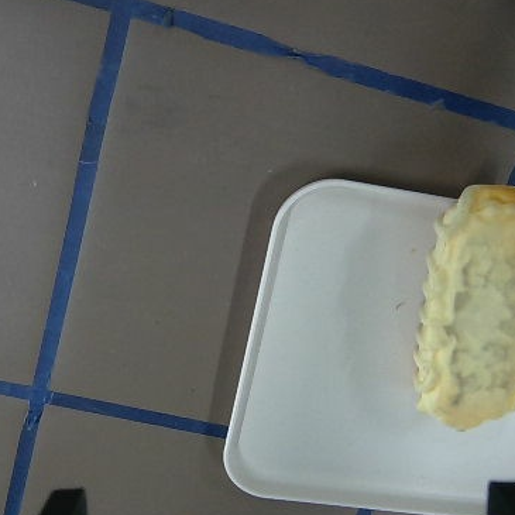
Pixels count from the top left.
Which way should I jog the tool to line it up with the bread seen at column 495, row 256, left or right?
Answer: My answer: right.
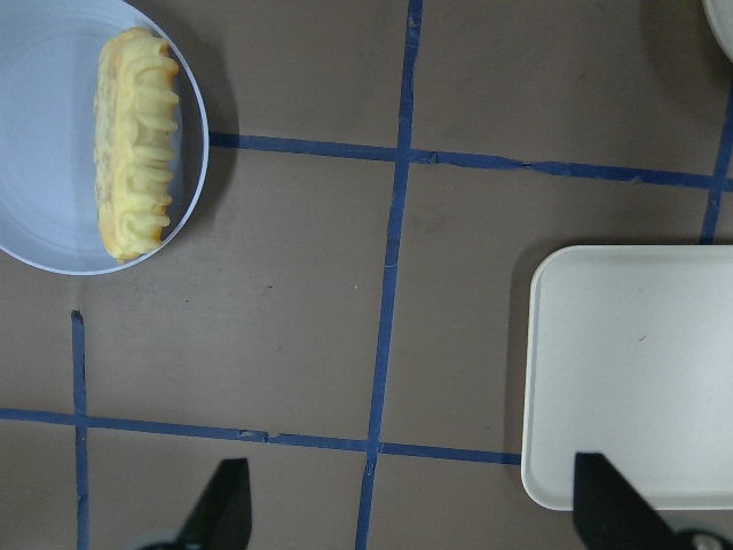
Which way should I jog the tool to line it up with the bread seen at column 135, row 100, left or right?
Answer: My answer: left.
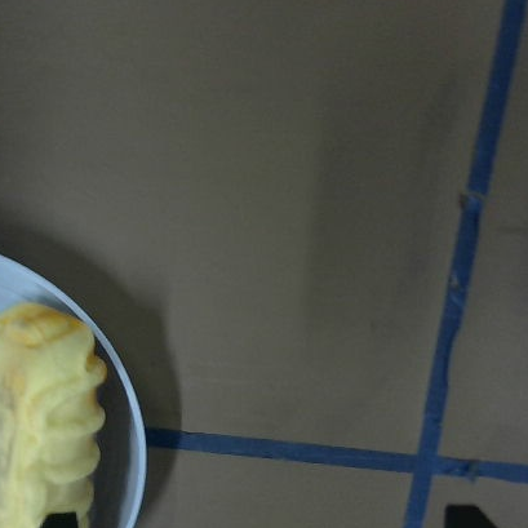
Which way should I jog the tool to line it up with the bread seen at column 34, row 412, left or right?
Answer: My answer: left.
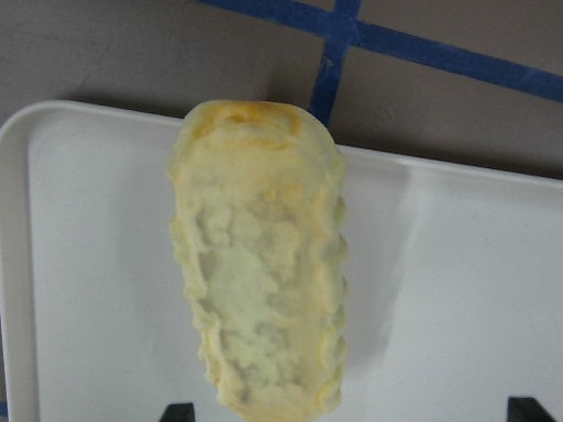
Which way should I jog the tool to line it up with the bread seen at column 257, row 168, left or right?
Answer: My answer: left.
